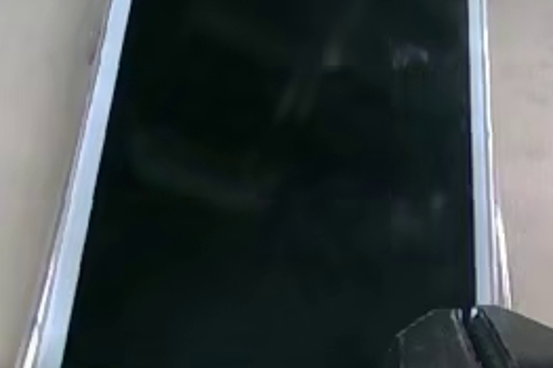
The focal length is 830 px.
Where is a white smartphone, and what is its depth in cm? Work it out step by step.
Location: (280, 196)
Edges: (80, 144), (498, 240)
Apparent span = sqrt((498 - 80)^2 + (240 - 144)^2) = 429 px
Real span ≈ 5.9 cm
Distance = focal length * real span / apparent span = 830 * 5.9 / 429 = 11.4 cm
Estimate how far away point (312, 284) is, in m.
0.107
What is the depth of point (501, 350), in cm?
8.2
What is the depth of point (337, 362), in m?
0.103
